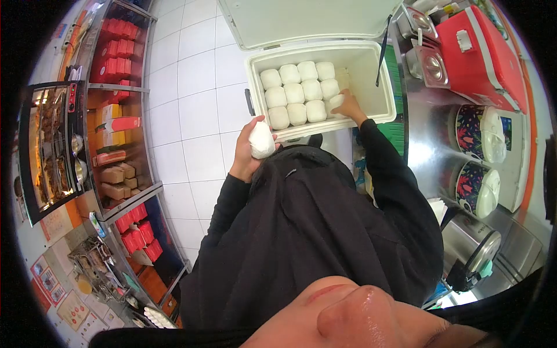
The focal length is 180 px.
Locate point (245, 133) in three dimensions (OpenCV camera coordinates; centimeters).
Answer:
(-8.5, -9.8, 37.2)

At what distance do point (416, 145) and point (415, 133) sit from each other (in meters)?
0.049

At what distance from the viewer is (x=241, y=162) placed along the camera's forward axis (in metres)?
0.386

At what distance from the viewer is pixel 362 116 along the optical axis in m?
0.477

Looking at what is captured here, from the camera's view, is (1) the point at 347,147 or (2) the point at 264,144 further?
(1) the point at 347,147

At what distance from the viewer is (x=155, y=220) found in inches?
60.05

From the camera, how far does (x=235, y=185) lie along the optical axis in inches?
15.59

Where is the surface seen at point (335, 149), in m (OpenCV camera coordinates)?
(0.421, -0.248, 1.442)

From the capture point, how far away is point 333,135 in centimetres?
141.0

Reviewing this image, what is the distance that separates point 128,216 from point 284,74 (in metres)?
1.812

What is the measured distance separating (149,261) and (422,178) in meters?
2.506

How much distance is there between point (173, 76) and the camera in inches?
48.06

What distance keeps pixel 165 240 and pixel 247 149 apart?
1.914m

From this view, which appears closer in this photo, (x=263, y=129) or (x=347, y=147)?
(x=263, y=129)

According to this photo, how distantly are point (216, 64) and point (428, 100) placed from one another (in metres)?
1.529

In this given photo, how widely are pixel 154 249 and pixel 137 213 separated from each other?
1.566 feet

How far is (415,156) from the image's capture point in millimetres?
571

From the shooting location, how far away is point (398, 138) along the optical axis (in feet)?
3.062

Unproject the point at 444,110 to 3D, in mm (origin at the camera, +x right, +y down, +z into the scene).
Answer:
(753, -324, 541)

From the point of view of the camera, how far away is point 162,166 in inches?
60.00
